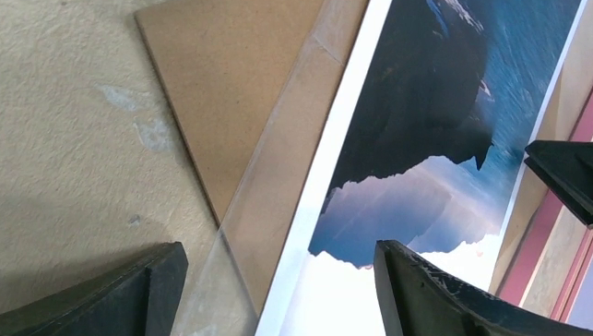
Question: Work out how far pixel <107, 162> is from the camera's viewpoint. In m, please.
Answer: roughly 0.127 metres

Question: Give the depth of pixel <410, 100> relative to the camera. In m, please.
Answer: roughly 0.227 metres

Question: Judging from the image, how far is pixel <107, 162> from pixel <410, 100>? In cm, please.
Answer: roughly 16.5 centimetres

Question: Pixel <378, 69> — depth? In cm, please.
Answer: roughly 20.3 centimetres

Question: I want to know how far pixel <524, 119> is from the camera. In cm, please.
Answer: roughly 35.3 centimetres

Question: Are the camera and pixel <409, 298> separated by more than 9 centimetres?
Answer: yep

